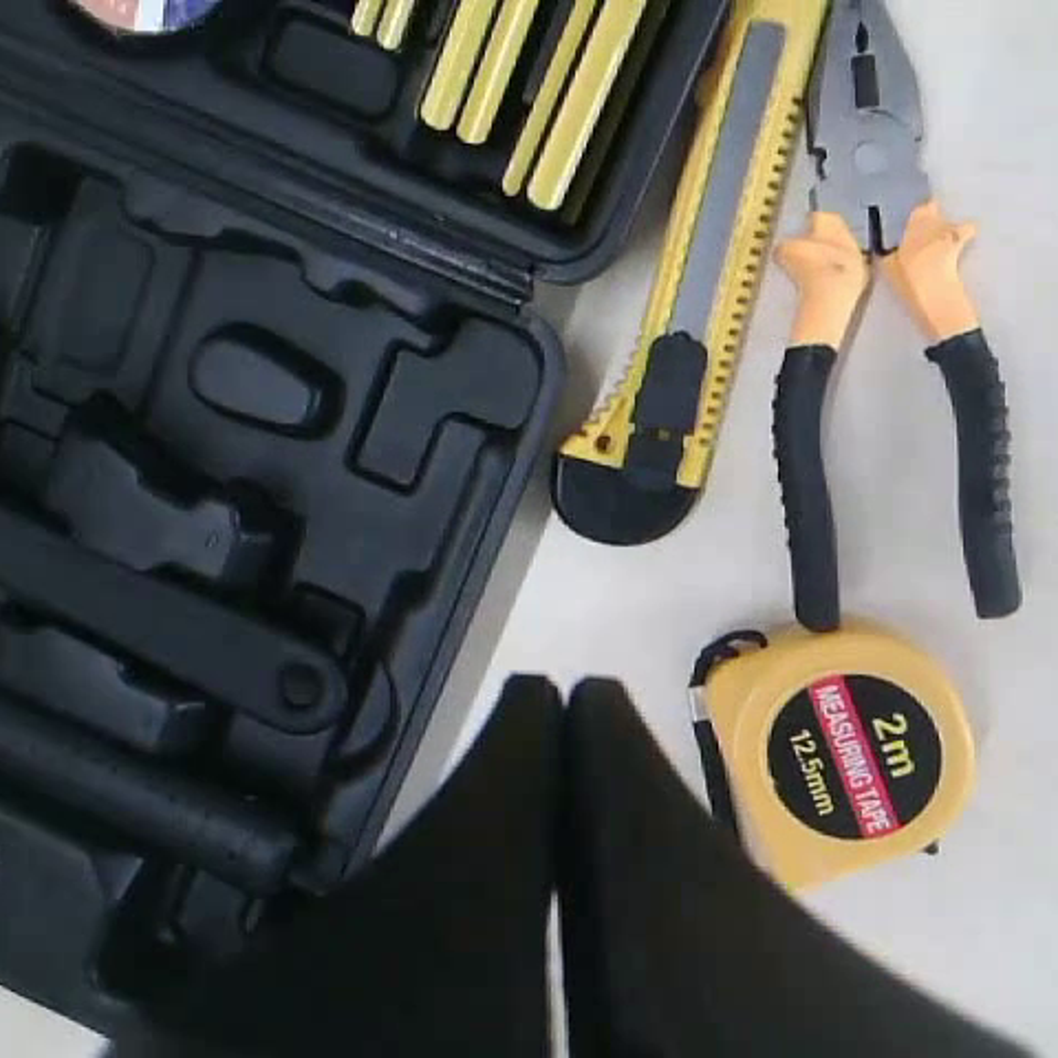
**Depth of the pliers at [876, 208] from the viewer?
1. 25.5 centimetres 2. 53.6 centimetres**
1

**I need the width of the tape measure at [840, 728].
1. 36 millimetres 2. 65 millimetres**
2

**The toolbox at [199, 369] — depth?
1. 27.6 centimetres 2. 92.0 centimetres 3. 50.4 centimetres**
1

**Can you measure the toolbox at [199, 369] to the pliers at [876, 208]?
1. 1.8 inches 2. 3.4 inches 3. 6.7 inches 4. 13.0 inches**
3

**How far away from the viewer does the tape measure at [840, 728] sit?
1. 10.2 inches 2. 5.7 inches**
1

